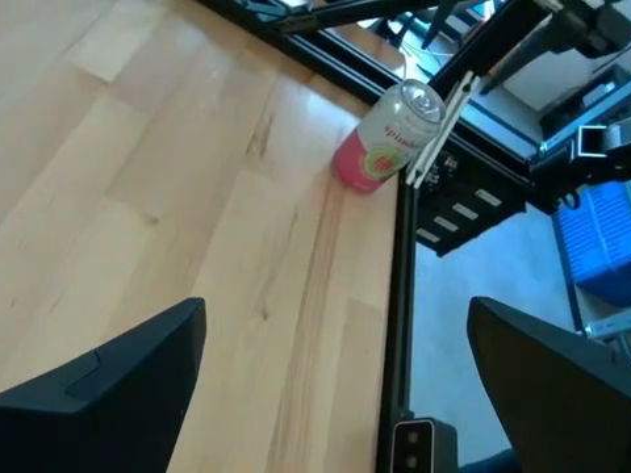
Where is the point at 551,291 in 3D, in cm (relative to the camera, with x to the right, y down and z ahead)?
(118.0, 27.4, 218.5)

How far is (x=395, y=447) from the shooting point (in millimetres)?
345

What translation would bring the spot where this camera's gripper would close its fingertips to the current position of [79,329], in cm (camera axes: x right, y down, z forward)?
(-16.6, 4.3, 17.2)

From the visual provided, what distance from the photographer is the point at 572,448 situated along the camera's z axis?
2.84 inches

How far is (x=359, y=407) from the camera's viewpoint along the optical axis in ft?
1.199

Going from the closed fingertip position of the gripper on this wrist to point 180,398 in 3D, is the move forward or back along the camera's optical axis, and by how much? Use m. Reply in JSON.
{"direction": "back", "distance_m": 0.021}

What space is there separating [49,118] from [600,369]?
0.399 meters

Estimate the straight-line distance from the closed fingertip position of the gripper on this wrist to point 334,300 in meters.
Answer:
0.299

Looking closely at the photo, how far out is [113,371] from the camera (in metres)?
0.065

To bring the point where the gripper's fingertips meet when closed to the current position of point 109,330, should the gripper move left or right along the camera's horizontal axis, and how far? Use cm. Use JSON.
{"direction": "left", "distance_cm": 15.0}

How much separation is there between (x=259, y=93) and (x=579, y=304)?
7.581 feet

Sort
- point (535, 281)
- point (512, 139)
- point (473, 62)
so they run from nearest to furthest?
point (473, 62), point (535, 281), point (512, 139)

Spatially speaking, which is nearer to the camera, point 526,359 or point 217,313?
point 526,359

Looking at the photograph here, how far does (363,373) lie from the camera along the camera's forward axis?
0.383m

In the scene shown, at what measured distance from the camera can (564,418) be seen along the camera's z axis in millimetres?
74

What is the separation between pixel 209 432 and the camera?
0.294 metres

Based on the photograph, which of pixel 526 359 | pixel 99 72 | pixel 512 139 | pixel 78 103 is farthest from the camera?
pixel 512 139

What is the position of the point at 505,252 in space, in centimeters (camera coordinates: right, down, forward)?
(92.6, 8.1, 212.8)

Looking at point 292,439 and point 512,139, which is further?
point 512,139

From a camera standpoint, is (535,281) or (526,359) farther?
(535,281)

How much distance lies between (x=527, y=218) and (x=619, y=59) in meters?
1.360

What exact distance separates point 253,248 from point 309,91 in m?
0.252

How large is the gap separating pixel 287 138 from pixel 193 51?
14.0 cm

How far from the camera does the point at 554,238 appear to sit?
96.72 inches

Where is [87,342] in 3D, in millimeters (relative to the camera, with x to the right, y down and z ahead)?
(-156, 72, 280)

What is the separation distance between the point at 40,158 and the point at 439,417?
145.9 centimetres

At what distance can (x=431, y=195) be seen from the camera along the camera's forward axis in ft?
2.258
